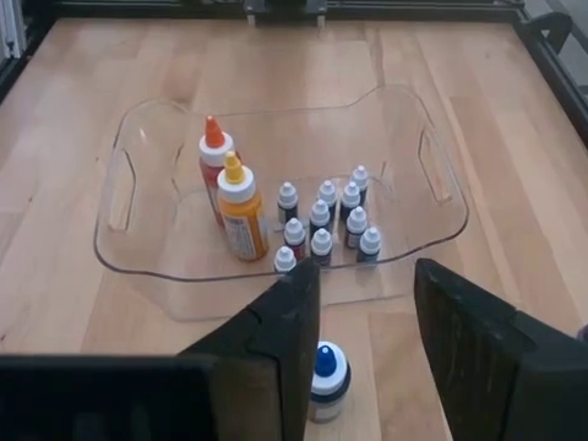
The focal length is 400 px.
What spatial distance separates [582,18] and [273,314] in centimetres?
333.7

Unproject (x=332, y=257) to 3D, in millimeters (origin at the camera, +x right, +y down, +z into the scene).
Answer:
(37, 35, 374)

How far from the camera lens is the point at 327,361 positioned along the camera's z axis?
0.230m

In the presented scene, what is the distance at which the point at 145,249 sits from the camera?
38.5 cm

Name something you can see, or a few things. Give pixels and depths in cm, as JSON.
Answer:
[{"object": "orange bottle", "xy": [239, 214], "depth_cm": 31.7}, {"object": "blue-capped bottle", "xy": [327, 370], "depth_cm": 22.9}]

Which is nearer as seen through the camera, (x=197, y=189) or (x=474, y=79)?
(x=197, y=189)

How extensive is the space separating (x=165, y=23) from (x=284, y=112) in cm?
28.7

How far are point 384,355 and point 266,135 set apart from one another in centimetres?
28.5

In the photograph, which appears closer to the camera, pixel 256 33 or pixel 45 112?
pixel 45 112

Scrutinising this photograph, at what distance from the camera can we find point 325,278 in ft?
1.189

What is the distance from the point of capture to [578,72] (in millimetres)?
2086

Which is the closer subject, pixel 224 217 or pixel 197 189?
pixel 224 217

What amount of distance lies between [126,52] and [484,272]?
1.833ft

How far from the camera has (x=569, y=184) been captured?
16.71 inches

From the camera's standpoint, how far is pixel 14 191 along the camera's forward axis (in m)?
0.434

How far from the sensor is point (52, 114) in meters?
0.509

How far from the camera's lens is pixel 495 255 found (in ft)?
1.224

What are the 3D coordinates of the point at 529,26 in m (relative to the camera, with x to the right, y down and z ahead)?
(0.373, -0.308, 0.597)
